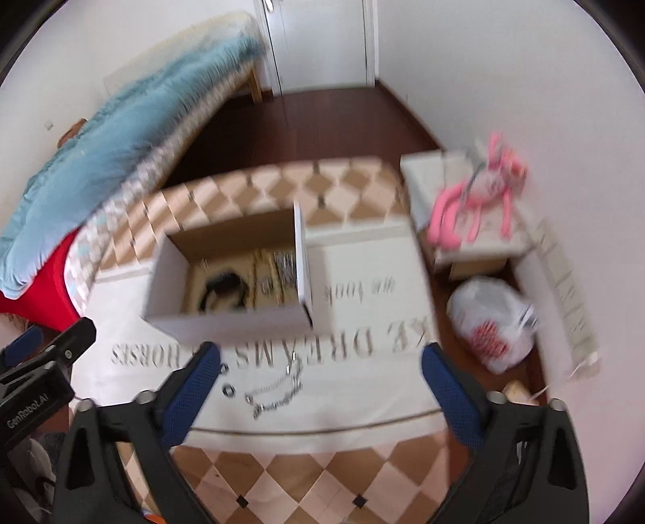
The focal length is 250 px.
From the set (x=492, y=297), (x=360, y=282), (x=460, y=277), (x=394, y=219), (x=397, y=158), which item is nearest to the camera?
(x=360, y=282)

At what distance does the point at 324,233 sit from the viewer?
335 millimetres

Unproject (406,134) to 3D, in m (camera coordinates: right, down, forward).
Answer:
(0.528, -0.858, 1.284)

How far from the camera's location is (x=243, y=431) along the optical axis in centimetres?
21.5

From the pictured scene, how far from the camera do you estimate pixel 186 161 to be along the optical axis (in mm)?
1370

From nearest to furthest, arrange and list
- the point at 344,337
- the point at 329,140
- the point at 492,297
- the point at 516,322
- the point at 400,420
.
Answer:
the point at 400,420
the point at 344,337
the point at 516,322
the point at 492,297
the point at 329,140

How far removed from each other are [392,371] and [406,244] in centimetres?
16.5

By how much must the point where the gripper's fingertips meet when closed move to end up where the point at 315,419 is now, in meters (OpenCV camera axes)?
(-0.006, 0.109, 0.089)

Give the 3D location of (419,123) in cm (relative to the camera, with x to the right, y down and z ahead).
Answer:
(60.1, -92.4, 123.1)

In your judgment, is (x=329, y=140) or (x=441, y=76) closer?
(x=441, y=76)

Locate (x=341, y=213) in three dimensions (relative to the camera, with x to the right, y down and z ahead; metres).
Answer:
(0.030, -0.088, 0.351)

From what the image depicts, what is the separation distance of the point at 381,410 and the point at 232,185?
0.421 meters

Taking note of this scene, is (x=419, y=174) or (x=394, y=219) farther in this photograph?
(x=419, y=174)

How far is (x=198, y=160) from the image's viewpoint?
1350 mm

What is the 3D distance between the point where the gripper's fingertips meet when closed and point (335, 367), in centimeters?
13.1

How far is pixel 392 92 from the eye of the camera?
4.935 ft

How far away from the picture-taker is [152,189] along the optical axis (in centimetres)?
56.0

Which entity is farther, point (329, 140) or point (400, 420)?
point (329, 140)

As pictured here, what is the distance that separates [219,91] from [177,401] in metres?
1.398

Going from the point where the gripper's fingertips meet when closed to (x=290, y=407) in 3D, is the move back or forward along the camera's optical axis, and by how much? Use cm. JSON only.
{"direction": "forward", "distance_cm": 9.8}

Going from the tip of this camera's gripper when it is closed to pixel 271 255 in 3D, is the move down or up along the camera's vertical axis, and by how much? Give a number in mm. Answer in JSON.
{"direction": "up", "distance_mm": 61}

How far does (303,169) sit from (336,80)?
2122 mm

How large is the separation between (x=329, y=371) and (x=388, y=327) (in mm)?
80

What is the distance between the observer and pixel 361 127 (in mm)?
1343

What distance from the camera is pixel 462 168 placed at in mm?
726

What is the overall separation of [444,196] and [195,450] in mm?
821

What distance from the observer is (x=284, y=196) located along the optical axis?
38.2cm
